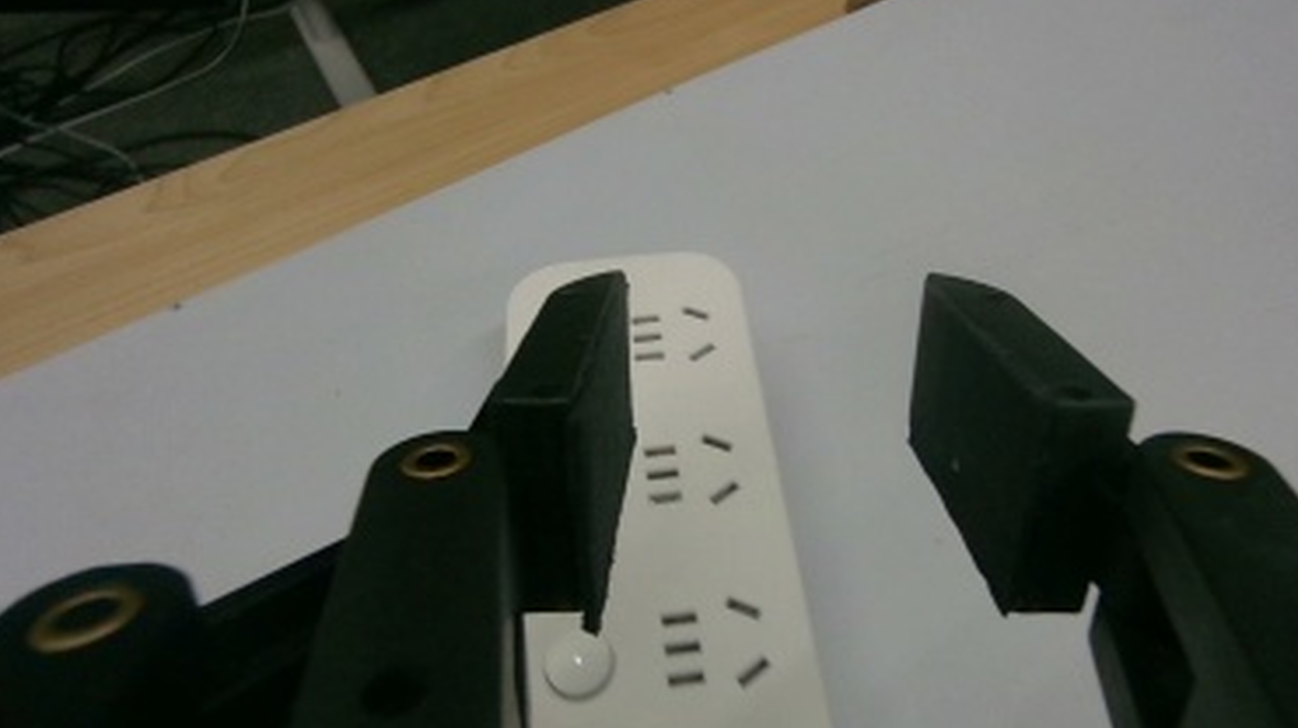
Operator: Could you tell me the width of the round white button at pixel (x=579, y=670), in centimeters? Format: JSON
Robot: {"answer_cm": 1.5}
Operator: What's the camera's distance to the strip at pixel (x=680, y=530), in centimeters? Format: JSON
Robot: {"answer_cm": 18.3}
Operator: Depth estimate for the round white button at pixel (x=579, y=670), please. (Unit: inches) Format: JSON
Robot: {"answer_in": 6.5}
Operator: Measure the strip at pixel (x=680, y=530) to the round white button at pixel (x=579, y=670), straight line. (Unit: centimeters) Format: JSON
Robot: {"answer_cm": 3.9}
